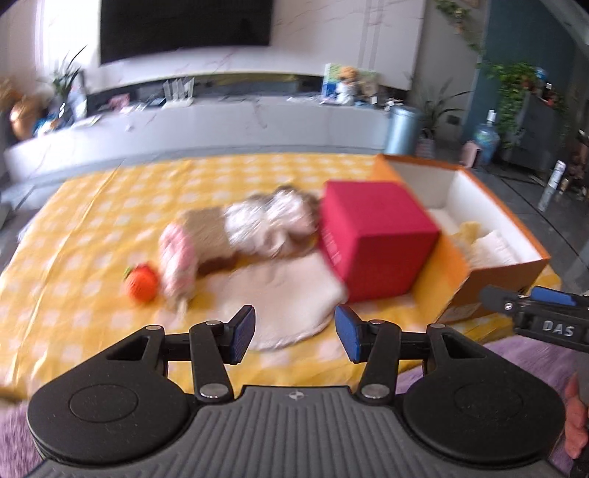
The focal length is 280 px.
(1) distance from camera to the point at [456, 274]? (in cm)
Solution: 26.6 cm
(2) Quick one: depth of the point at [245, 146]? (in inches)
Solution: 67.3 in
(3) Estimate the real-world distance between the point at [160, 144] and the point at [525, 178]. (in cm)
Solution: 354.7 cm
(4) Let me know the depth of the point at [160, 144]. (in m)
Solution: 1.560 m
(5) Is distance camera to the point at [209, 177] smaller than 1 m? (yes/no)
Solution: yes
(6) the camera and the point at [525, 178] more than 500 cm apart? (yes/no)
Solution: no
